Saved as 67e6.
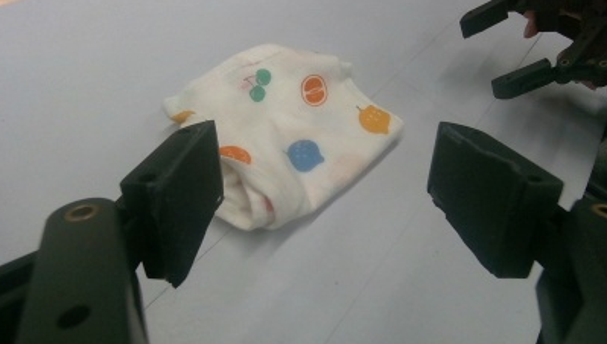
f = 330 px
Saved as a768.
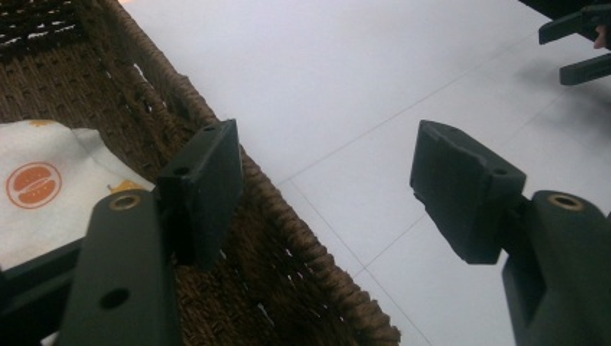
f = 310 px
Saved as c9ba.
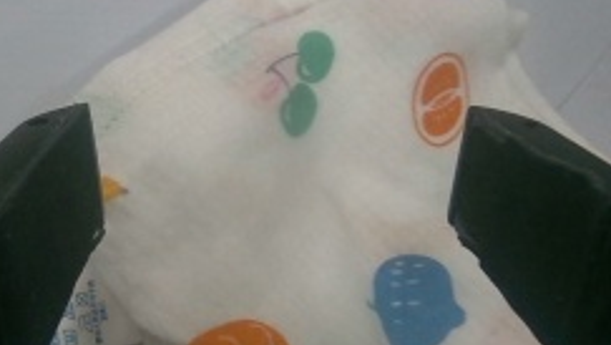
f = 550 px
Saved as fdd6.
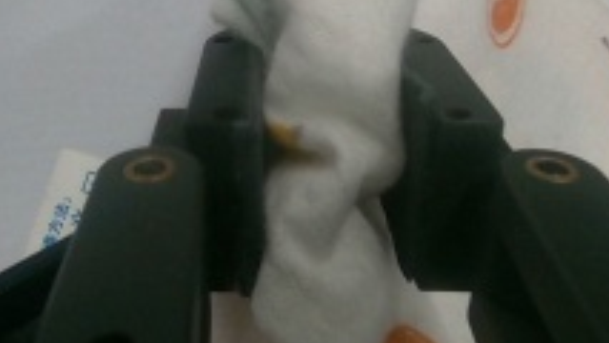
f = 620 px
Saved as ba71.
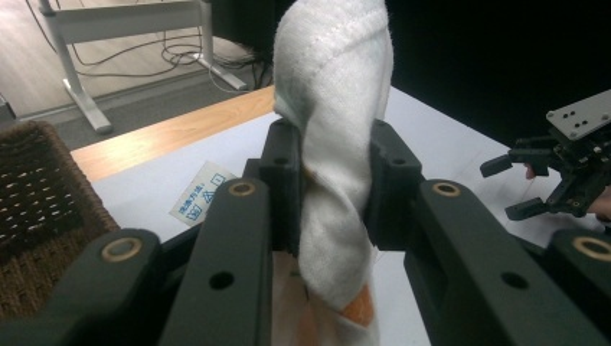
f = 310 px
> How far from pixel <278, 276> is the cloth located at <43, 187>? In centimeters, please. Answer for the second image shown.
17.4 cm
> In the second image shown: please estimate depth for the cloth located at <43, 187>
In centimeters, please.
20.2 cm
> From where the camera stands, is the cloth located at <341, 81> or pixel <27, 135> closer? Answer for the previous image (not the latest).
the cloth located at <341, 81>
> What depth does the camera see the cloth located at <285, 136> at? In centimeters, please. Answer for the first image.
25.3 cm
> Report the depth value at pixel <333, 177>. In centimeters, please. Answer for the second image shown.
26.8 cm
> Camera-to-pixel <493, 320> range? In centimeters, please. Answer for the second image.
22.2 cm
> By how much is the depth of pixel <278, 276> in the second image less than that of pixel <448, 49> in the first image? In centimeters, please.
23.0 cm
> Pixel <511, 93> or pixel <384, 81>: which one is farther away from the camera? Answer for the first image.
pixel <384, 81>
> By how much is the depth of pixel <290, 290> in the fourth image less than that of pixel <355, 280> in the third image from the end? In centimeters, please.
5.2 cm
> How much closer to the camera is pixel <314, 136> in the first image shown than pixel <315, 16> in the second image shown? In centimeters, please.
14.7 cm
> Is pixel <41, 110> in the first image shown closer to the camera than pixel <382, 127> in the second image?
yes
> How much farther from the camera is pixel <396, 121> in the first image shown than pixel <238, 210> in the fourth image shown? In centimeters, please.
18.8 cm
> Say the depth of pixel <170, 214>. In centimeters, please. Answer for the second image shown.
7.7 cm
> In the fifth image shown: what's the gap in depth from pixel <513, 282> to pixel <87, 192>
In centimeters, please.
17.2 cm
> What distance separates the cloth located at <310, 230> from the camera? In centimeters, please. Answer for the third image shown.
13.9 cm
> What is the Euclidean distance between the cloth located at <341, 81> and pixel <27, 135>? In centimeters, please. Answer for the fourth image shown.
6.3 cm
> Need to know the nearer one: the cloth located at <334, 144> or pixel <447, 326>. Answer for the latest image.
pixel <447, 326>
